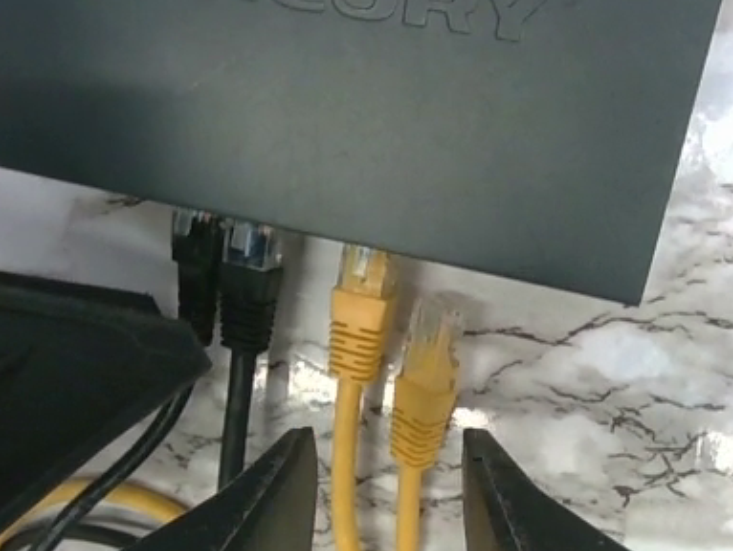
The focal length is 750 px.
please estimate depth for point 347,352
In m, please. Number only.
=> 0.174
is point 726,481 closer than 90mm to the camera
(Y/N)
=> N
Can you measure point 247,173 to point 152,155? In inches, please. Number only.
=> 0.9
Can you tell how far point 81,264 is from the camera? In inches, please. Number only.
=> 8.3
